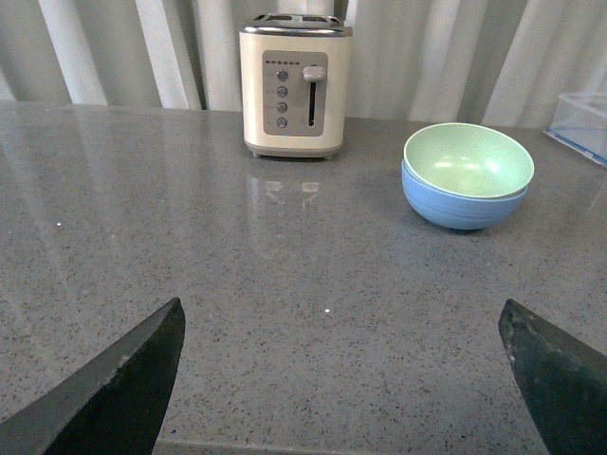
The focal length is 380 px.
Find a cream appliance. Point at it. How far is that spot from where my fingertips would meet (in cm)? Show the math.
Where the fingertips would meet: at (336, 312), depth ≈ 10.2 cm
Cream appliance: at (294, 54), depth ≈ 48.2 cm
Forward = object depth - fingertip depth = 48.2 - 10.2 = 38.0 cm
Right of the fingertips ≈ -2.0 cm
Down from the fingertips ≈ -25.0 cm
Distance = √(forward² + right² + down²) = √(38.0² + (-2.0)² + (-25.0)²) = 45.5 cm
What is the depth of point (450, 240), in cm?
40.6
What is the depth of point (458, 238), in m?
0.410
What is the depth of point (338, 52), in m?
0.484
